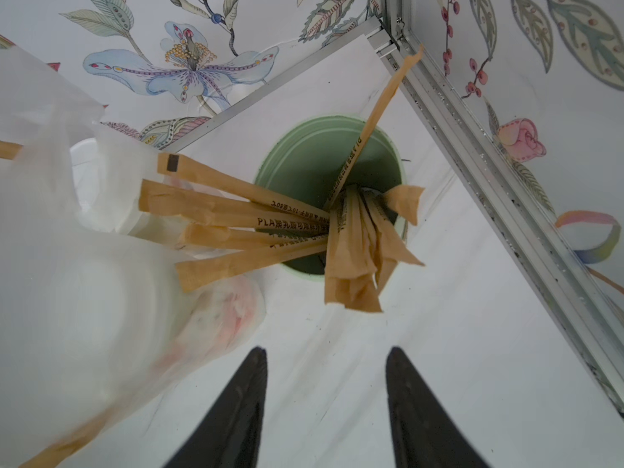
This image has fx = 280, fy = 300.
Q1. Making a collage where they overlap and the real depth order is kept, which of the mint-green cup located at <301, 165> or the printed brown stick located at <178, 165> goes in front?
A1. the printed brown stick

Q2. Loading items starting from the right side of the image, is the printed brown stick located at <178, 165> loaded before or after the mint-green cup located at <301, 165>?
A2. after

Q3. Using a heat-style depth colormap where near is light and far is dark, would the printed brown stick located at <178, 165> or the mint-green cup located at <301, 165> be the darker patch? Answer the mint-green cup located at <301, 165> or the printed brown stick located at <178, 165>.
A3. the mint-green cup

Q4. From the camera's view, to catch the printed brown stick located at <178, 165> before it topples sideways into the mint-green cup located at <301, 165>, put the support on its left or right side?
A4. right

